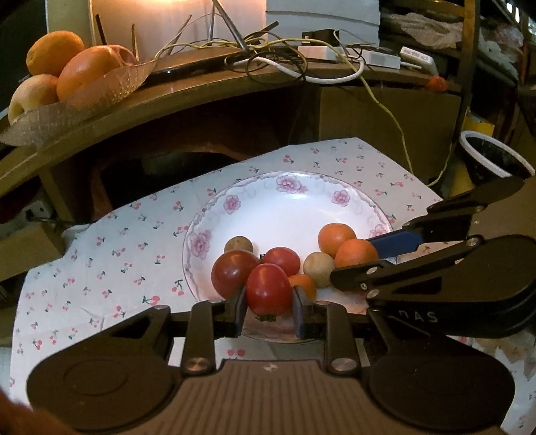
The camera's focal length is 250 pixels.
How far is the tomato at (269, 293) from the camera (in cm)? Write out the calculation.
Physical size ≈ 3.3 cm
Edges: (269, 263), (269, 318)
Size in pixels = 318 - 263 = 55 px
Depth = focal length · physical size / size in pixels = 250 · 3.3 / 55 = 15.0 cm
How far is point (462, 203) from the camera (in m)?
0.132
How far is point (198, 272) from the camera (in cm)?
19.6
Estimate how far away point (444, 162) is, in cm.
52.9
